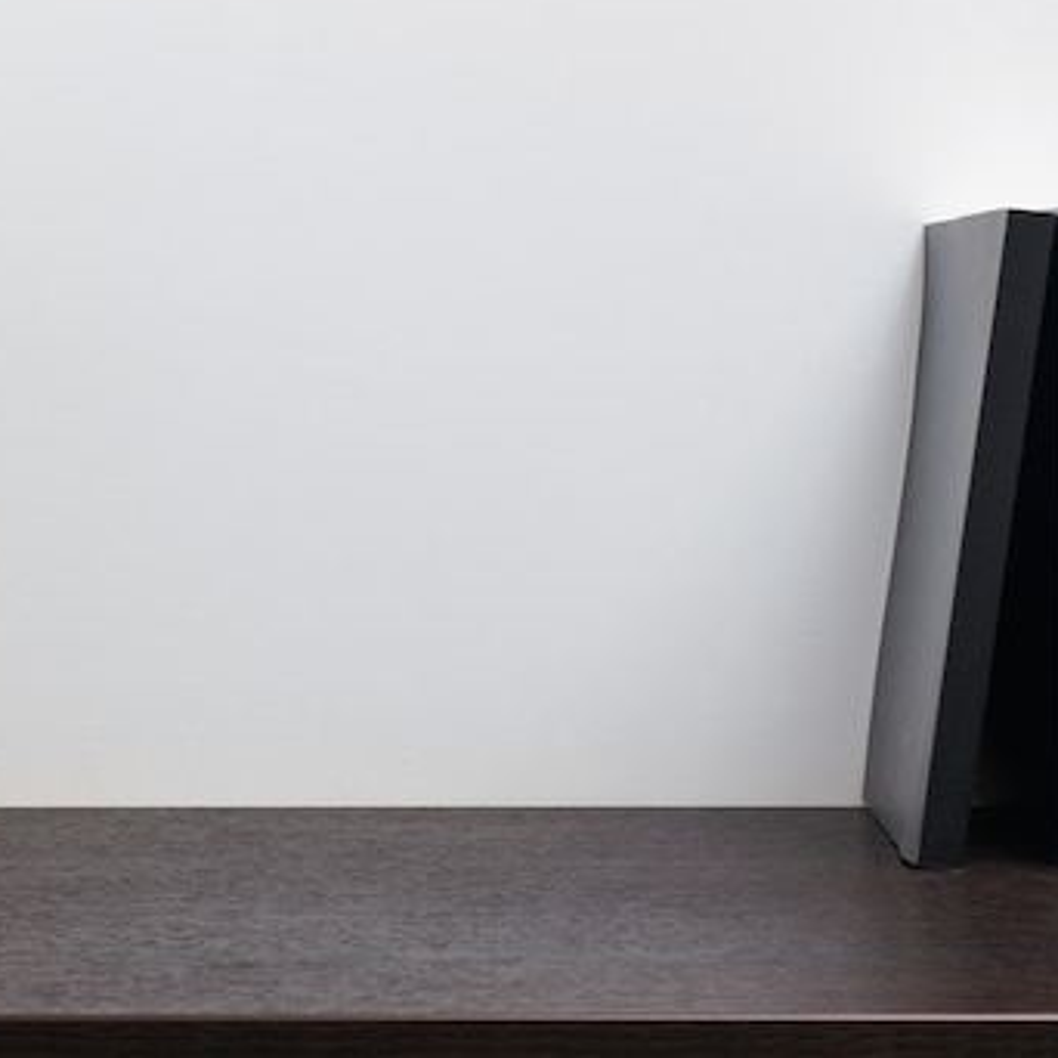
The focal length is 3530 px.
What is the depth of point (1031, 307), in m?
1.236
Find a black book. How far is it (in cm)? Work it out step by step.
Position in the image: (957, 527)
Endpoints: (914, 861), (1000, 211)
Size in the image = √((1000 - 914)² + (861 - 211)²) = 656 px
Real size ≈ 23.2 cm
Depth = focal length × real size / size in the image = 3530 × 23.2 / 656 = 124.8 cm
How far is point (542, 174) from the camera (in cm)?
136.3
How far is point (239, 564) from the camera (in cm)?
136.5
